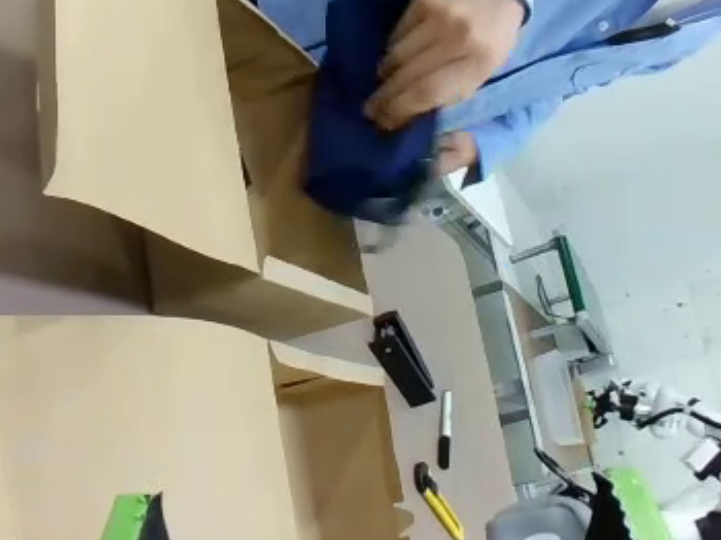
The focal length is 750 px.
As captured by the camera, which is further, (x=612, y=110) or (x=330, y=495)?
(x=612, y=110)

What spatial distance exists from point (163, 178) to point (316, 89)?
29.1 cm

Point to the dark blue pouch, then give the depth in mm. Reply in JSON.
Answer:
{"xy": [355, 143], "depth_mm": 599}

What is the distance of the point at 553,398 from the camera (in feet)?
8.213

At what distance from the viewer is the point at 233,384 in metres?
0.394

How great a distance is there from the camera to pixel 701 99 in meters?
3.252

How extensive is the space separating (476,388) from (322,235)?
600mm

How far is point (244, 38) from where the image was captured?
0.597m

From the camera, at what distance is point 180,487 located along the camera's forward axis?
334 mm

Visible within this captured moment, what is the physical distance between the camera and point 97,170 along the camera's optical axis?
0.315 metres

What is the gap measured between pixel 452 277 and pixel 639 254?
269.2 cm

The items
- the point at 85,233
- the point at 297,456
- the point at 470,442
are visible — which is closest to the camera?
the point at 85,233

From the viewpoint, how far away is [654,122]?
3372mm

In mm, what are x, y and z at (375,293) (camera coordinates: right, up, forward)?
(18, -27, 873)

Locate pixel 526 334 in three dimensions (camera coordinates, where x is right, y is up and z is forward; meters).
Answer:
(0.553, -0.213, 2.441)

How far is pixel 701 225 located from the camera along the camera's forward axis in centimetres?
350.8

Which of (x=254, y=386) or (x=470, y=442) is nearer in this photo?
(x=254, y=386)

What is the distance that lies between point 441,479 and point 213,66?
0.605m
